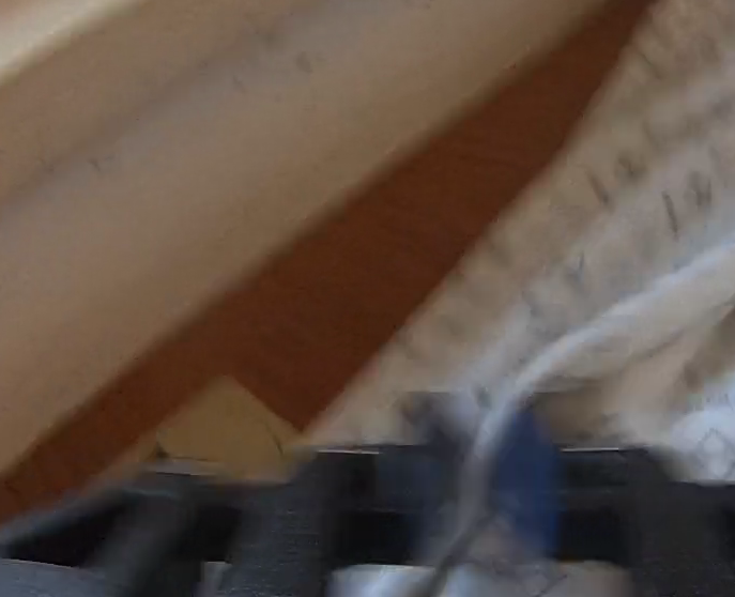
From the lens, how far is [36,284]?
0.732 ft

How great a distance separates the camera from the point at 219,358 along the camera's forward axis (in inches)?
9.61

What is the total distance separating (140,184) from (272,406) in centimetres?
7.7

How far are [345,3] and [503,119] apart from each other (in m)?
0.081

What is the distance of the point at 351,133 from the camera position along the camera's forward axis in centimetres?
28.4

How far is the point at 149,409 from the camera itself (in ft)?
0.770

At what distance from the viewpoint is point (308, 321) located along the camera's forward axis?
24.6 cm

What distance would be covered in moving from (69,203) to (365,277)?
0.095m

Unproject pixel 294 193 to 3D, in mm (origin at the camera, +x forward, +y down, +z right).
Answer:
(276, -36, -25)

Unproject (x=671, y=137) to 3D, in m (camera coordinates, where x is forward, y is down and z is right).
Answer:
(0.224, -0.047, 0.090)

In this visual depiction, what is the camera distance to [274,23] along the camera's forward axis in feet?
0.671

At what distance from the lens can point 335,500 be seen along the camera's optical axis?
3.49 inches

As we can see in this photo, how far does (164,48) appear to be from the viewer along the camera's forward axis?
18.5 cm

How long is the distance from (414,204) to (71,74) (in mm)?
138

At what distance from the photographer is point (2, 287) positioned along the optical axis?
0.216m

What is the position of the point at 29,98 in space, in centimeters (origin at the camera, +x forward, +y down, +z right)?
(16.7, -4.3, -7.8)
